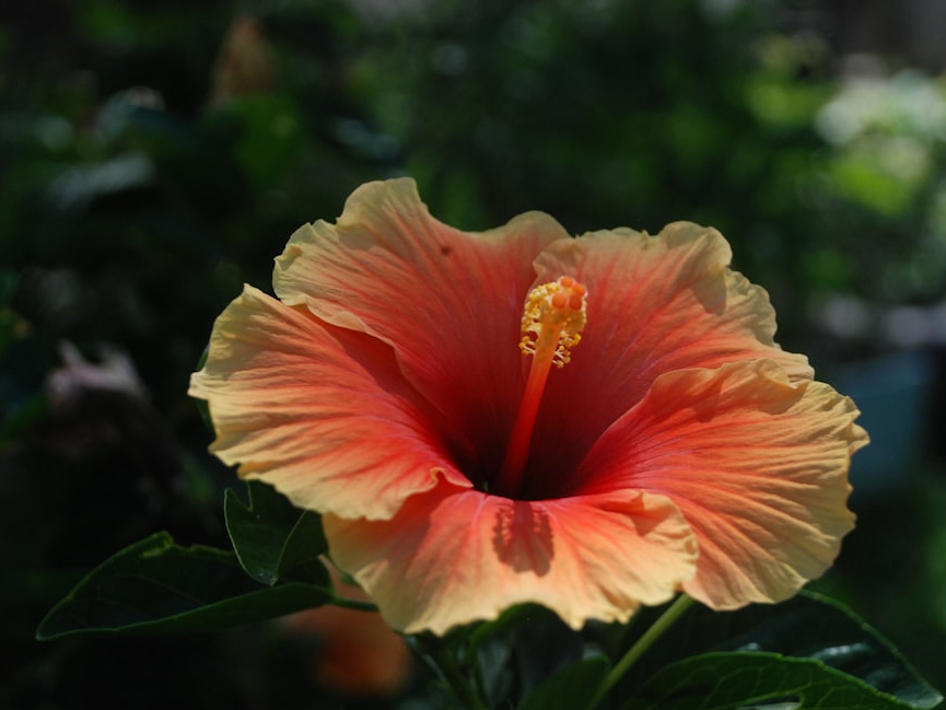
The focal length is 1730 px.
| the hibiscus flower near (529,415) end-to-end length | 14.1 centimetres |
| farther of the dark green leaf near (795,640) and the flower petal near (517,557) | the dark green leaf |
| viewer distance to the green leaf near (178,593) | 38.7 centimetres |
